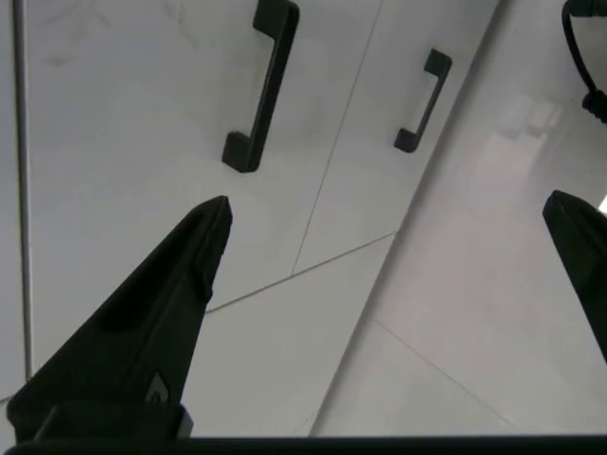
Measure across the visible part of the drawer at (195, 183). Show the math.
Actual size ≈ 18.7 cm
Endpoints: (28, 183), (319, 183)
Apparent size = 319 − 28 = 291 px
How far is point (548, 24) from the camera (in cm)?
51.4
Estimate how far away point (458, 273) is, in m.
0.643
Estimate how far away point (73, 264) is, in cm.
21.9
